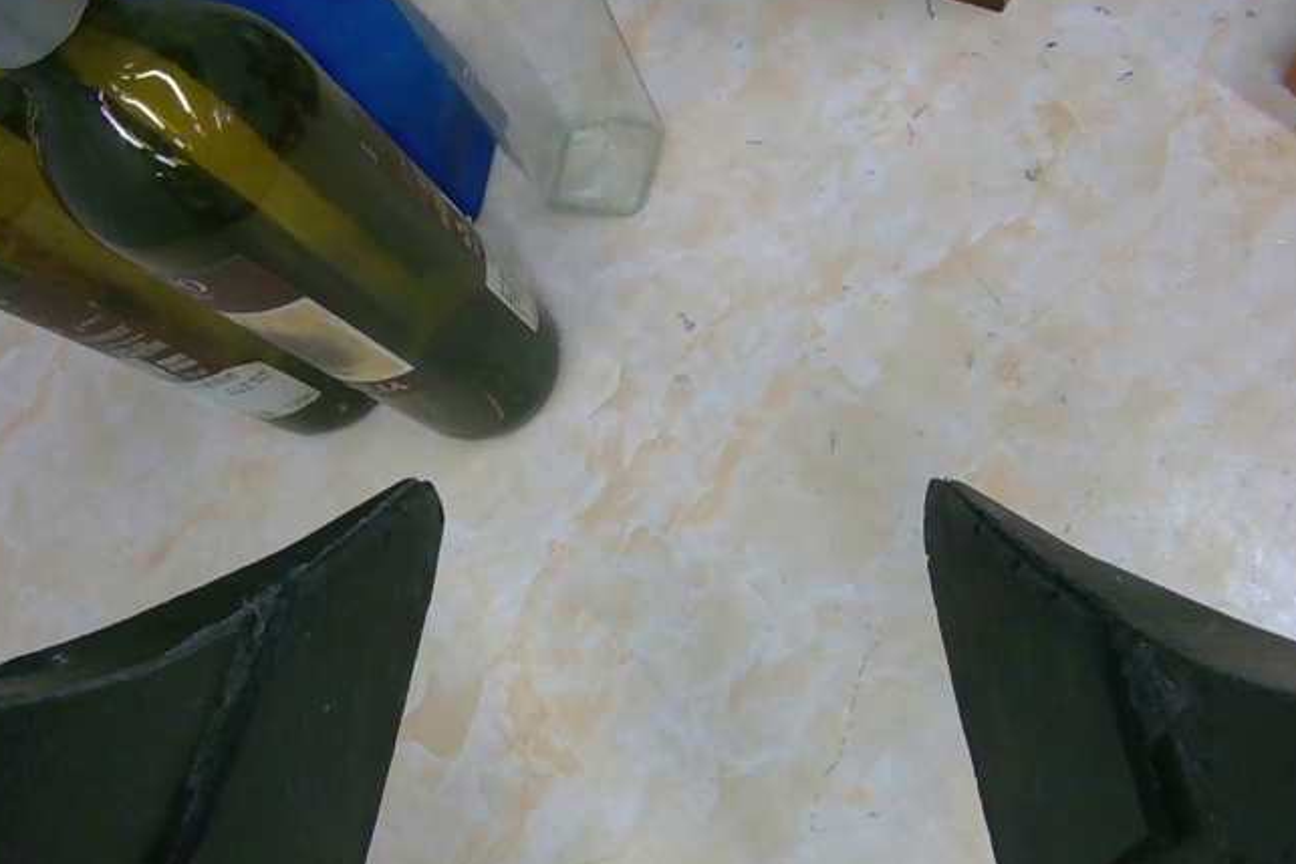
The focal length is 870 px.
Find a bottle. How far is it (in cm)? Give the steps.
Position in the image: (222, 168)
Edges: (99, 237), (287, 41)
Size in pixels = sqrt((287 - 99)^2 + (237 - 41)^2) = 272 px
Actual size: about 6.8 cm
Depth = focal length * actual size / size in pixels = 870 * 6.8 / 272 = 21.8 cm
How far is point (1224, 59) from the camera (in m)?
0.350
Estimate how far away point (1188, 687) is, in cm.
7.1
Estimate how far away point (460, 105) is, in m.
0.402
